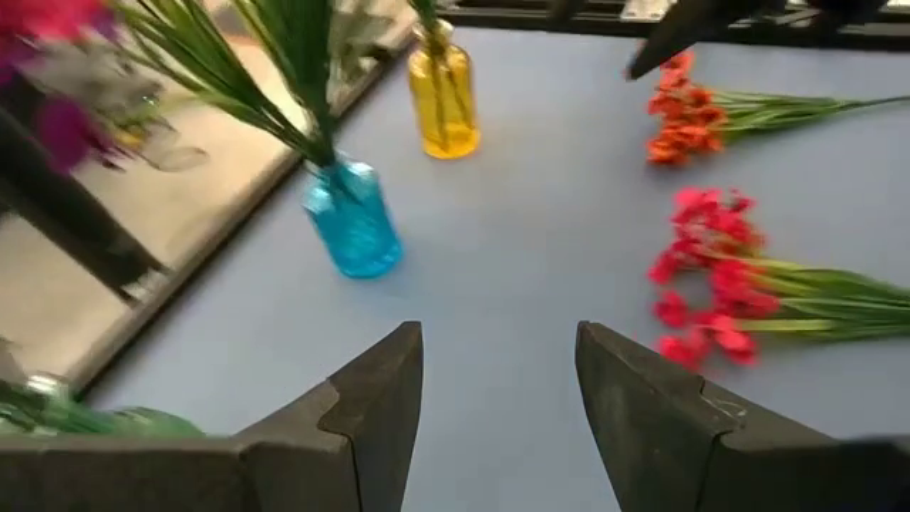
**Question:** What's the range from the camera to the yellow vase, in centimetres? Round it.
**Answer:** 43

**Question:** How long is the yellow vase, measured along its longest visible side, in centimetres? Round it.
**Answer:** 12

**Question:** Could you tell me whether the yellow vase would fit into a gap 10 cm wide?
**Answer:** Yes

